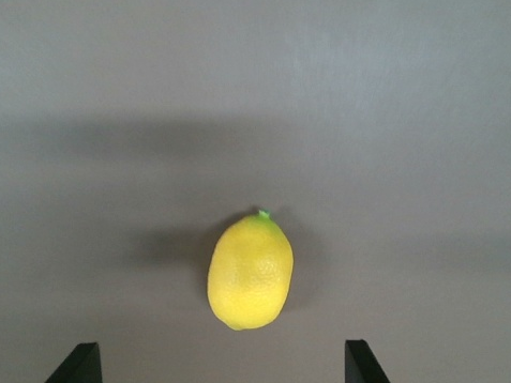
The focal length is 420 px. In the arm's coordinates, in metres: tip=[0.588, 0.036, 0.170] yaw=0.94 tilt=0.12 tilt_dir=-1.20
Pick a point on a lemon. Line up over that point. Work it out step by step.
Lemon: pixel (252, 263)
Spot straight below the gripper: (245, 245)
Offset right in the picture ~ 0.005 m
Offset up in the picture ~ -0.011 m
Picture right, in the arm's axes = (cos(yaw), sin(yaw)) = (cos(0.94), sin(0.94)) = (0.590, 0.808)
Picture up, in the arm's axes = (-sin(yaw), cos(yaw)) = (-0.808, 0.590)
Move = offset right * picture right + offset up * picture up = 0.005 * (0.590, 0.808) + (-0.011) * (-0.808, 0.590) = (0.012, -0.002) m
New position = tip + move = (0.588, 0.036) + (0.012, -0.002) = (0.600, 0.034) m
Distance to move = sqrt(0.012**2 + (-0.002)**2) = 0.012 m
Lined up to begin with (within 0.02 m)? 0.012 < 0.02, so yes
